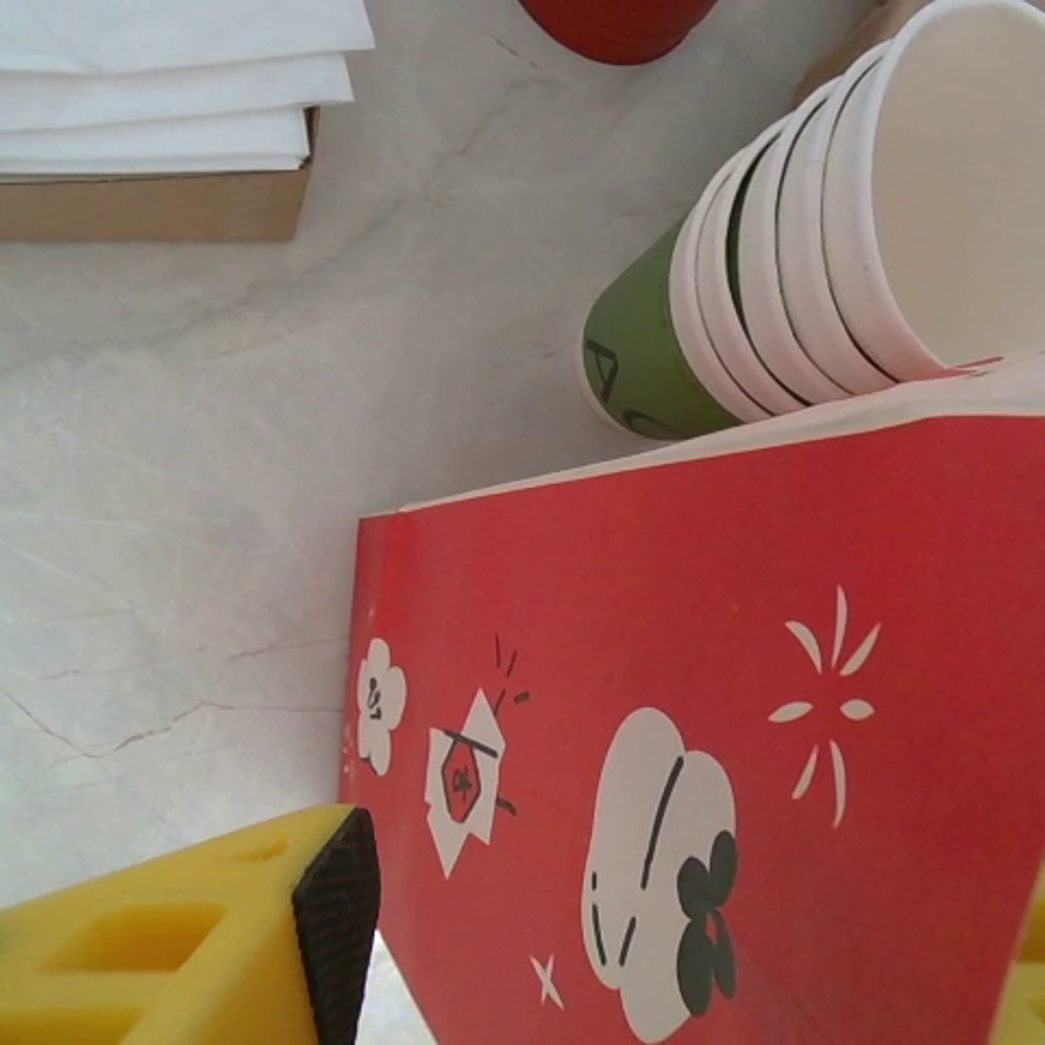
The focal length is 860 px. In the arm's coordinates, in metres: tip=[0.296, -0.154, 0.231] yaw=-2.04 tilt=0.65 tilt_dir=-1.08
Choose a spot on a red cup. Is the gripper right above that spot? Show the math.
Red cup: at (610, 31)
Spot straight below the gripper: (318, 670)
Gap right in the picture ≈ 0.098 m
Gap up in the picture ≈ 0.234 m
Picture right, in the arm's axes = (cos(yaw), sin(yaw)) = (cos(-2.04), sin(-2.04)) = (-0.452, -0.892)
Picture up, in the arm's axes = (-sin(yaw), cos(yaw)) = (0.892, -0.452)
Move = gap right × picture right + gap up × picture up = 0.098 × (-0.452, -0.892) + 0.234 × (0.892, -0.452) = (0.164, -0.193) m
Goal = tip + move = (0.296, -0.154) + (0.164, -0.193) = (0.460, -0.347) m
Distance to move = √(0.164² + (-0.193)²) = 0.253 m
Lined up (within 0.02 m)? 0.253 ≥ 0.02, so no
